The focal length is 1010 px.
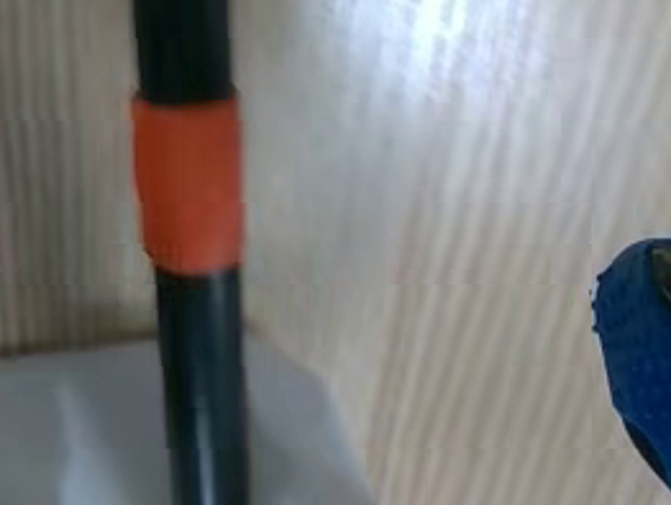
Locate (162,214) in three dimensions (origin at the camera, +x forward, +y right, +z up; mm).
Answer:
(116, -20, 4)

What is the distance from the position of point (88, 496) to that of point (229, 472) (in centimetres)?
2.4

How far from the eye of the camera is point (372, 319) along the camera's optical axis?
0.584ft

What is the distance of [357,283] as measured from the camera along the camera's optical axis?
0.565ft

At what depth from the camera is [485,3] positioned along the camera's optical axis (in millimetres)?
151

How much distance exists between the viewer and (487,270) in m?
0.182

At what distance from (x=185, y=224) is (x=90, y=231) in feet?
0.120

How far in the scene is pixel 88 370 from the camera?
0.502 feet

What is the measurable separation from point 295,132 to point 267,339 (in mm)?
39

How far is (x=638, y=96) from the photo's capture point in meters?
0.173

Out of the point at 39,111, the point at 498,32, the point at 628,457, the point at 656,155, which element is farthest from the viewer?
the point at 628,457

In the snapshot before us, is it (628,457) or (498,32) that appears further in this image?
(628,457)

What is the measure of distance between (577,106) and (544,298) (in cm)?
4.0

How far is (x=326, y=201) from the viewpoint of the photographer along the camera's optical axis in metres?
0.160

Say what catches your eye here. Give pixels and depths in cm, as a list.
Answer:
- black rod (172,14): 10.5 cm

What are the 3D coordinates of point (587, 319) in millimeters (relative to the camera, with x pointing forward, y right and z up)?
(199, 49, -13)

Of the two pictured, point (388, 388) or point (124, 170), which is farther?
point (388, 388)

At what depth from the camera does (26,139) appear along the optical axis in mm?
136
